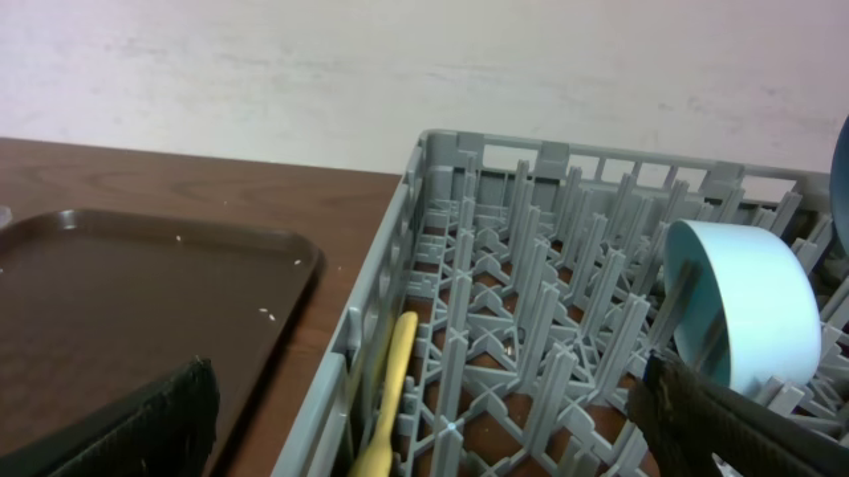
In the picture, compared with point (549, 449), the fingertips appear higher.
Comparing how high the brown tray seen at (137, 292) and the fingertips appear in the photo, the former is higher.
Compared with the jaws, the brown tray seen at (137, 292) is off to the left.
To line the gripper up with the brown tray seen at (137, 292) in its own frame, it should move 24 centimetres to the left and 12 centimetres down.
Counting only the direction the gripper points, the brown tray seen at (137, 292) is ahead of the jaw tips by 23 centimetres.
